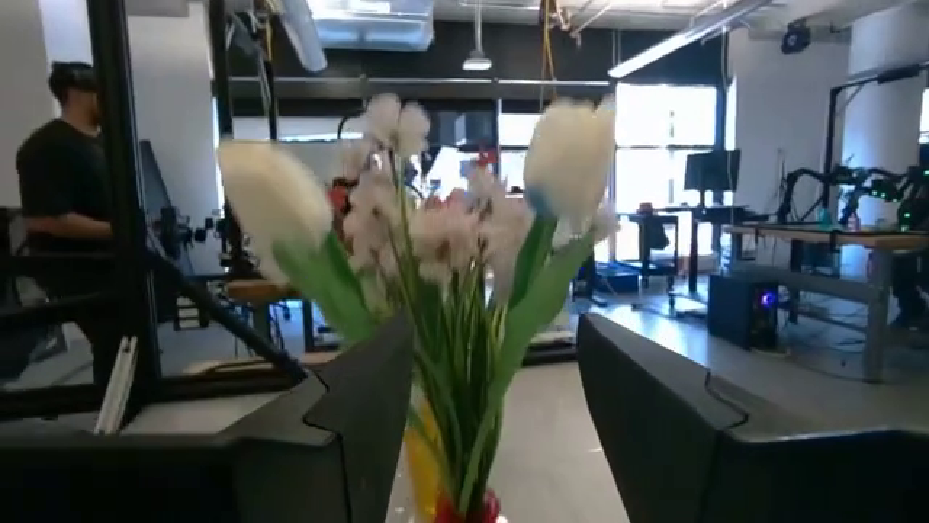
Q1. How far is it, along the gripper's heading, from the fingertips to the bloom at (569, 157) (cm)?
A1. 10.8

Q2. Which way is the bloom at (569, 157) from the gripper, left or right?
A2. right

Q3. What vertical correction in the tool frame aligns the tool tip with the bloom at (569, 157) (cm)? Positive means down.
A3. -2.5

